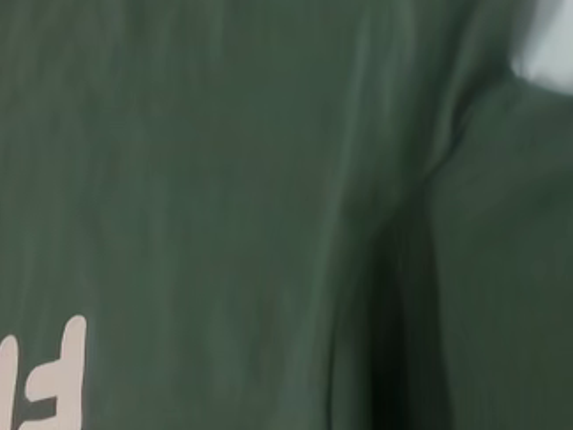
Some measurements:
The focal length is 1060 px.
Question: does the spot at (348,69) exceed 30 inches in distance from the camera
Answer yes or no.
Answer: No.

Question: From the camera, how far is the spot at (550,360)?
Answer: 250 millimeters.

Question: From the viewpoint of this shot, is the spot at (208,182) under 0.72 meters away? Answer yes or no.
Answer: Yes.

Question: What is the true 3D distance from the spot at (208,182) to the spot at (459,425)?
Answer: 130 millimeters.

